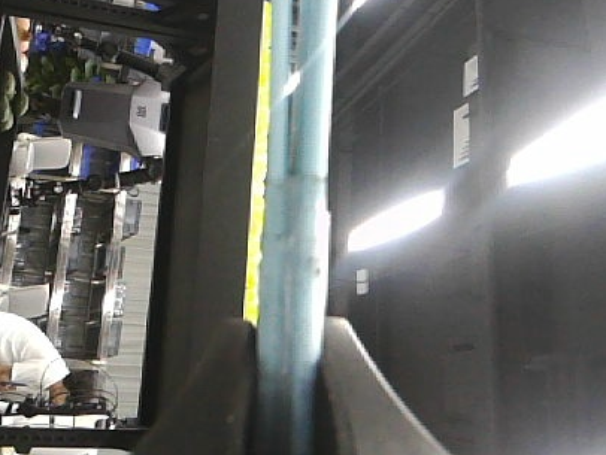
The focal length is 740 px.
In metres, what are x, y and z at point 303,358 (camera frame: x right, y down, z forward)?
(0.000, 0.019, 0.108)

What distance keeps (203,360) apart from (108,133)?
3.022 meters

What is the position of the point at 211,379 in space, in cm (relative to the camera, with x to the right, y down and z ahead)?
(-1.2, 2.0, 9.6)

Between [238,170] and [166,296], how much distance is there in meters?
0.696

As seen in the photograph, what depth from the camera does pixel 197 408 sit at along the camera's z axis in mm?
89

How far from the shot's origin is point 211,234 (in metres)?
1.497

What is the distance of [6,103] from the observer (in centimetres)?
230.2

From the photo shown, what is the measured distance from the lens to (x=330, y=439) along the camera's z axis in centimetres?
9.9

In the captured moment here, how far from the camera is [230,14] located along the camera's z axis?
1.579 m

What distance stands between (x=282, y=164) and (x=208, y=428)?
4.8 cm

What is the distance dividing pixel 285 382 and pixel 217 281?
4.572 ft

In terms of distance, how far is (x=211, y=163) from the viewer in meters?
1.511

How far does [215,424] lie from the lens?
86 millimetres

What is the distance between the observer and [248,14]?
1582 millimetres

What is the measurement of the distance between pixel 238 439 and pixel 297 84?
0.196 ft

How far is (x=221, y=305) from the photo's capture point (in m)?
1.477

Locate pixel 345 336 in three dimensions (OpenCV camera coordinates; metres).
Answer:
(0.006, 0.016, 0.111)

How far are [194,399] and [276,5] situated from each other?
0.068m
